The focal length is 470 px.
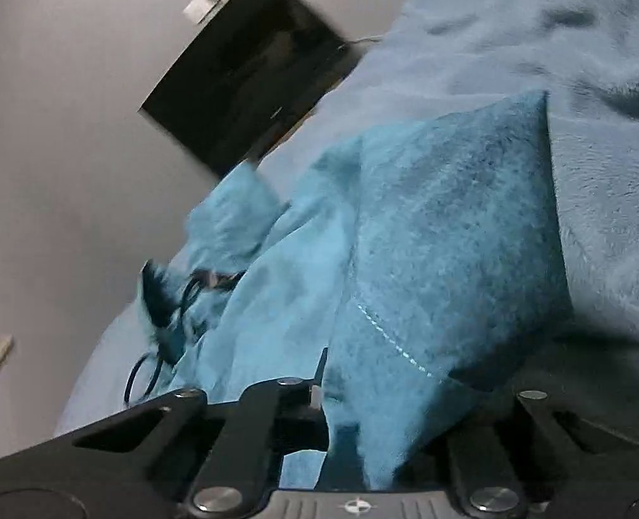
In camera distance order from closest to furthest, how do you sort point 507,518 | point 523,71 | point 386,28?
point 507,518
point 523,71
point 386,28

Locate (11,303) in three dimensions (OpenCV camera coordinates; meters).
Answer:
(-1.746, 0.251, 2.268)

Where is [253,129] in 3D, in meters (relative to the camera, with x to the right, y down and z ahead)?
(-0.281, -0.544, 1.941)

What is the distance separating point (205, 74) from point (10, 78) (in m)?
1.325

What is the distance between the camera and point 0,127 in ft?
7.459

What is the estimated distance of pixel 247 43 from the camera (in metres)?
1.747

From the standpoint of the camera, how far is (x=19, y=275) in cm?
239.5

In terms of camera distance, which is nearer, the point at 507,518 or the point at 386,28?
the point at 507,518

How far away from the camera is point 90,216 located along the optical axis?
2.503 meters

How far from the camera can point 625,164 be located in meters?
0.167

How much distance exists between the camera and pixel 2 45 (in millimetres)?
2009

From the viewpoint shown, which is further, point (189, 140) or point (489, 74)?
point (189, 140)

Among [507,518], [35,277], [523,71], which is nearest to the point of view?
[507,518]

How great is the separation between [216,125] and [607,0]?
6.116ft

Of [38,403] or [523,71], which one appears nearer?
[523,71]

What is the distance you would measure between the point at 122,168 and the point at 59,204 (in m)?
0.551

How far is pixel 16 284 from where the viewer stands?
234.5 cm

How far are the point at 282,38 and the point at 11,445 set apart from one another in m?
2.247

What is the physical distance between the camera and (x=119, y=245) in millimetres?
2571

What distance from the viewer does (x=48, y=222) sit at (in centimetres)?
256.8

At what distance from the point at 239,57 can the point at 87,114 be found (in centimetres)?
97.1

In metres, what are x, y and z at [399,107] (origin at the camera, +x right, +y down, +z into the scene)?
(0.079, -0.151, 0.453)

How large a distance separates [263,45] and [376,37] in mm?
467
